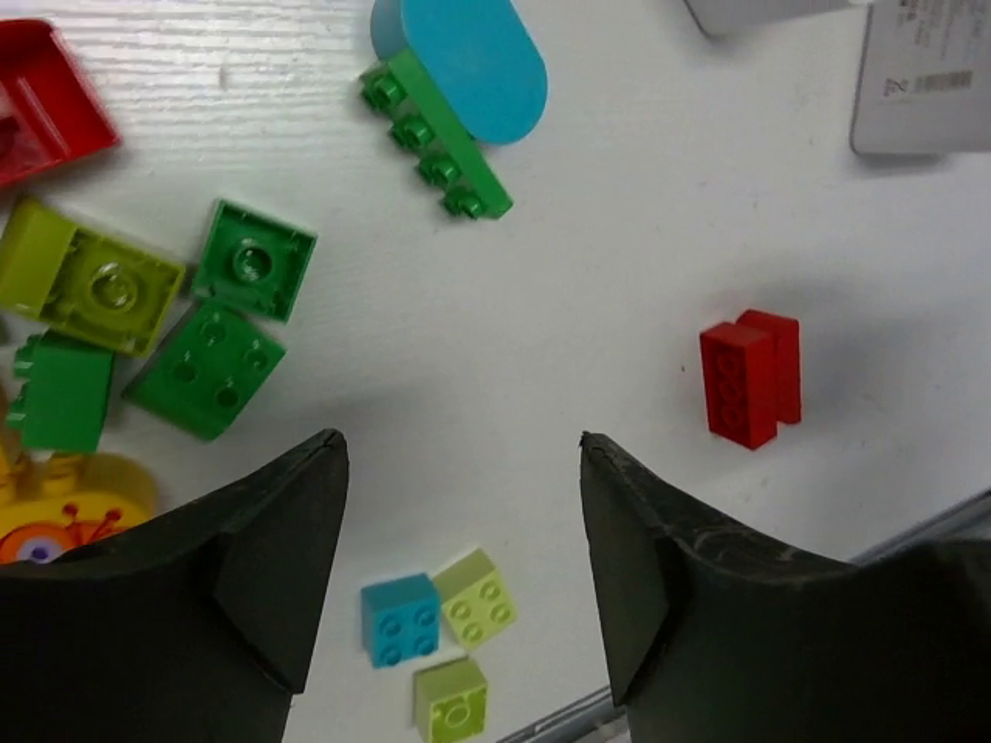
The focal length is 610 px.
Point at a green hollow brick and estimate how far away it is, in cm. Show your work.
Pixel: (400, 92)
Opposite edges: (380, 64), (490, 218)
Size in pixels = √((490 − 380)² + (218 − 64)²) = 189 px
True size ≈ 6.2 cm
Distance from the camera = focal length × true size / size in pixels = 610 × 6.2 / 189 = 20.0 cm
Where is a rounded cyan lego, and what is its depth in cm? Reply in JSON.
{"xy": [473, 45], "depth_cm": 19.8}
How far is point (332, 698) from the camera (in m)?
0.289
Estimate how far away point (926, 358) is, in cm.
43.9
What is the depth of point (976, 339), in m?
0.465
